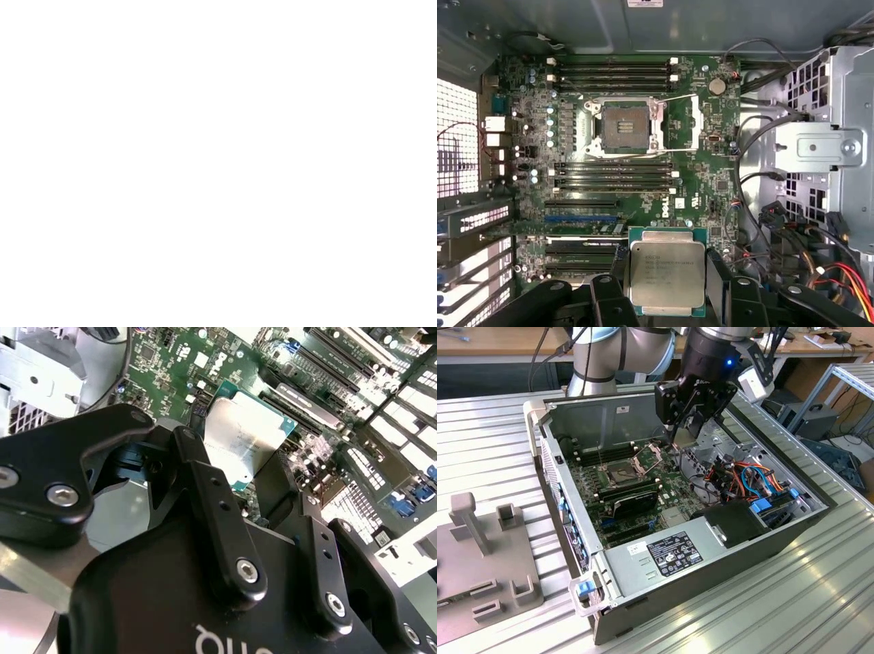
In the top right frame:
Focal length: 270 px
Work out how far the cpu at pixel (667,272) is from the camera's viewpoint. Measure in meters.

0.153m

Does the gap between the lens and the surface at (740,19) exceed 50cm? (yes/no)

No

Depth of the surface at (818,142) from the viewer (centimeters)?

25.9cm

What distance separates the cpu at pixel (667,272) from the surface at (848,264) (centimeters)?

20.5cm

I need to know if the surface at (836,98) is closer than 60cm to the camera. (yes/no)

Yes

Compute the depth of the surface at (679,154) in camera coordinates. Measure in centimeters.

34.2cm

